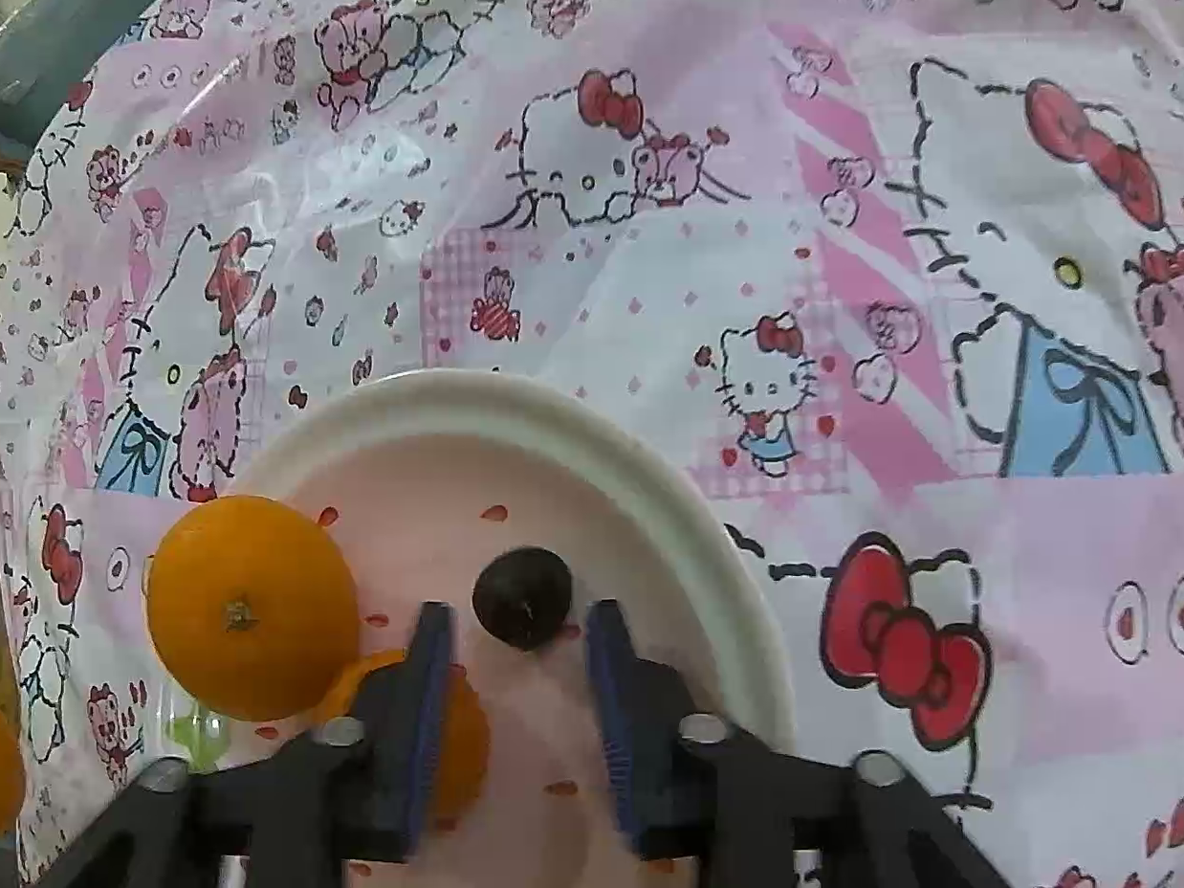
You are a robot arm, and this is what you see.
Q1. Is the width of the dark grape greater than 4.5 centimetres? Write 1 for yes and 0 for no.
A1. 0

Q2. The white plate @ (742, 611) is where the smaller mandarin has to end up. Which way does it move, left or right?
A2. right

Q3. Versus the white plate @ (742, 611), is the dark grape further right or further left in the image?
A3. left

Q4. If the smaller mandarin were slid to the white plate @ (742, 611), which way would it move in the image, down or up?
A4. up

Q5. In the image, does the smaller mandarin appear up or down from the dark grape?
A5. down

